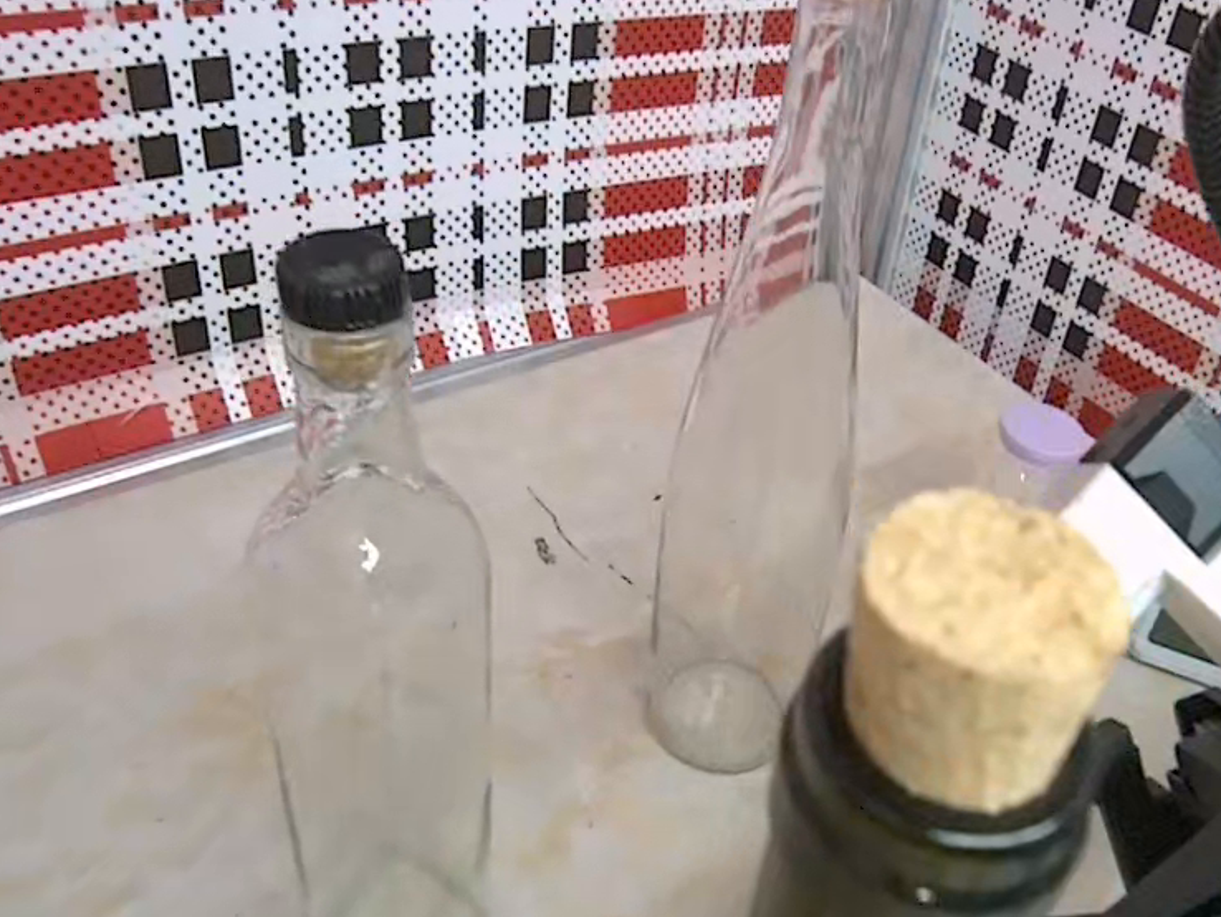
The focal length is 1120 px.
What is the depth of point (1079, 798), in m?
0.102
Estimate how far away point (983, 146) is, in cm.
81.8
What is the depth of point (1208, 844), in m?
0.238
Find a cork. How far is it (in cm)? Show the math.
Position in the image: (955, 649)
Endpoints: (858, 590), (1090, 711)
Size in the image = sqrt((1090 - 858)^2 + (711 - 590)^2) = 262 px
Real size: about 2.1 cm
Depth = focal length * real size / size in the image = 1120 * 2.1 / 262 = 9.0 cm
